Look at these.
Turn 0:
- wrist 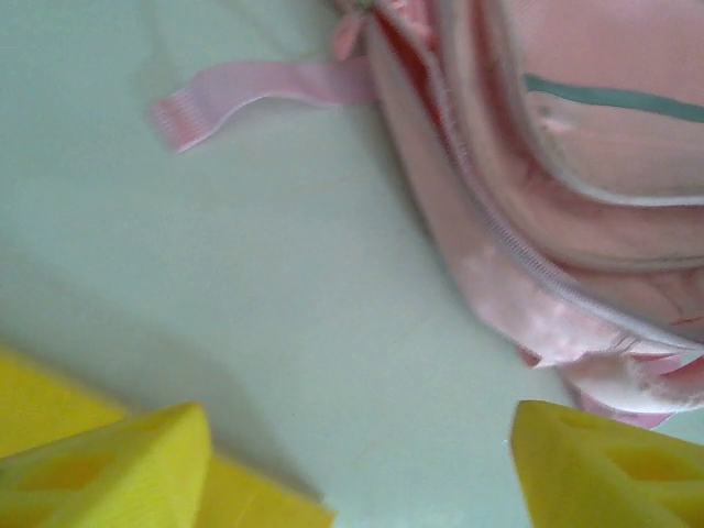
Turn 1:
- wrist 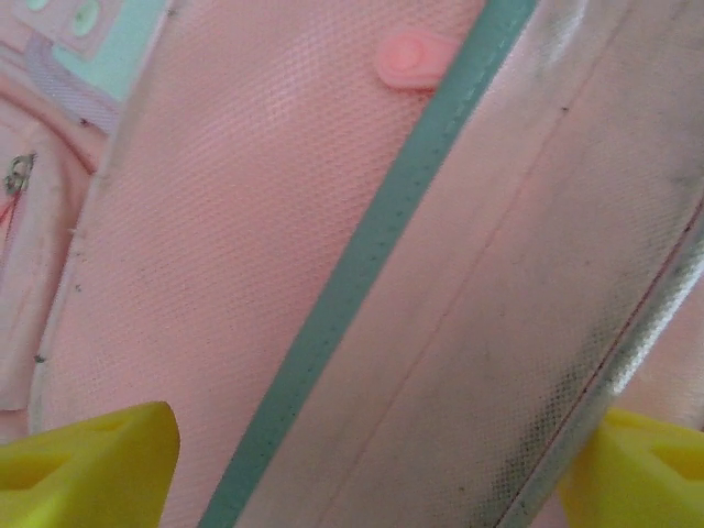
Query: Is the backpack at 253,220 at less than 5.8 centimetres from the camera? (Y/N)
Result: N
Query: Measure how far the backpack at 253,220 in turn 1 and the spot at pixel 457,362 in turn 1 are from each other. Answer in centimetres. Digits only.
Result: 6.5
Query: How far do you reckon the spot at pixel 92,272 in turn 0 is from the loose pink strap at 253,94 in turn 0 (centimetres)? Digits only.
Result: 11.1
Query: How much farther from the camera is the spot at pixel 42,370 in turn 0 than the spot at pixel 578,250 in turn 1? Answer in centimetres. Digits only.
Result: 8.2
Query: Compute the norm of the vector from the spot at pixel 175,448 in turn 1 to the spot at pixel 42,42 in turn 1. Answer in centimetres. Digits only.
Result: 15.6
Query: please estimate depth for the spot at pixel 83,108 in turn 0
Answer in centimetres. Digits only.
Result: 19.0
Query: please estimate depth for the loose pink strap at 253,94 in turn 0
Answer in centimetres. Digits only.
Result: 21.3
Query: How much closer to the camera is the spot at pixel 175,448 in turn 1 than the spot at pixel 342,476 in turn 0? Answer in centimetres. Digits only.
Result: 11.3
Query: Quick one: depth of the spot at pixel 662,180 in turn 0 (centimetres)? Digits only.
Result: 21.6
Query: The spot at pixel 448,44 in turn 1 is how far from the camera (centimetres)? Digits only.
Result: 10.1
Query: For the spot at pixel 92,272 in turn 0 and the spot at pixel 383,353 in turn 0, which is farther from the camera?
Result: spot at pixel 383,353 in turn 0
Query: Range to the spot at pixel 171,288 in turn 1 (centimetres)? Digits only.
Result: 12.8
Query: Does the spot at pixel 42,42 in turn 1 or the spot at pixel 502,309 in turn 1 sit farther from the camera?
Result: spot at pixel 42,42 in turn 1
